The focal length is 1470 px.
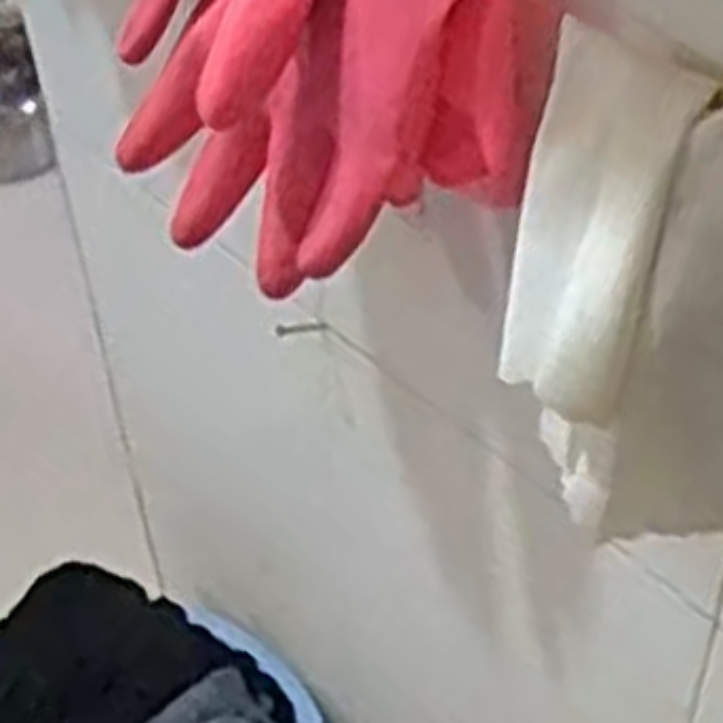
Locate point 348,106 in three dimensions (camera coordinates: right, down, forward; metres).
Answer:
(-0.004, -0.090, 0.517)

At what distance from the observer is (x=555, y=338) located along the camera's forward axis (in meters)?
0.464

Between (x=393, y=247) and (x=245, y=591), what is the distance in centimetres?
48.4

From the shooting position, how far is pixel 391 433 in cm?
77.9

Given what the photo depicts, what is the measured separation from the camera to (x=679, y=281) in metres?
0.437

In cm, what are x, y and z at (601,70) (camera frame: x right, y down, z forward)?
(7.3, -8.9, 44.9)

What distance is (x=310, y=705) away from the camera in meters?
1.108

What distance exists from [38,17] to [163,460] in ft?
1.358

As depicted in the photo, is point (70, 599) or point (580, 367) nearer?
point (580, 367)

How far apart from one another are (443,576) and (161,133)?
37.1 centimetres

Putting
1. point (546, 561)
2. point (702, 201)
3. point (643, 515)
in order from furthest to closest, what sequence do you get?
point (546, 561) > point (643, 515) > point (702, 201)

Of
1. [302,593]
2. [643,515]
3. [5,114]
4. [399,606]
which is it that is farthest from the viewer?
[5,114]

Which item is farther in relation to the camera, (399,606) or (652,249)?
(399,606)

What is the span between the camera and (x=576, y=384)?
0.457 metres

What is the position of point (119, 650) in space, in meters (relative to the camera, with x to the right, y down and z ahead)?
(-0.180, 0.214, 1.108)

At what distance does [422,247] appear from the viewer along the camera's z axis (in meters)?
0.673

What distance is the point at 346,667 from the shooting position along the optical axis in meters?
1.027

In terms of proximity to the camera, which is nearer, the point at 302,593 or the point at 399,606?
the point at 399,606

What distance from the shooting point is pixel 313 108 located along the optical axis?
1.797 ft

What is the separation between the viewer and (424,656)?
925 mm

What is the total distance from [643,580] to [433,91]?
0.273 metres

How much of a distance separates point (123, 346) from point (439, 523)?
33.6cm

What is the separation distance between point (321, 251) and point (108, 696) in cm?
63.4
